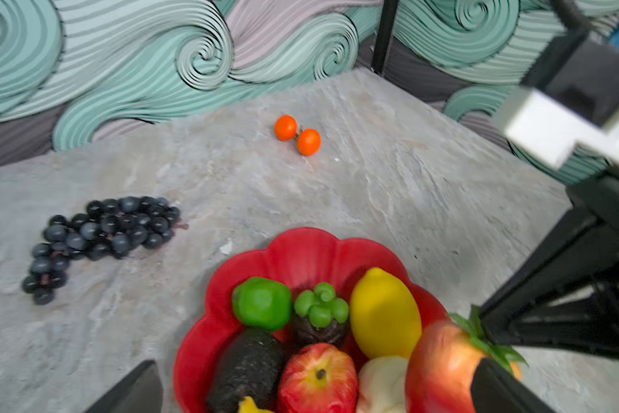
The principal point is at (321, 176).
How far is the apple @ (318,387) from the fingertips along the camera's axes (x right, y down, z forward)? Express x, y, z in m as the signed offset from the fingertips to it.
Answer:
(0.003, 0.094, 0.156)
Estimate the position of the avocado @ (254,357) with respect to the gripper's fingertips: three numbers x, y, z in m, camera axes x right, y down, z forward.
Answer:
(-0.051, 0.082, 0.175)
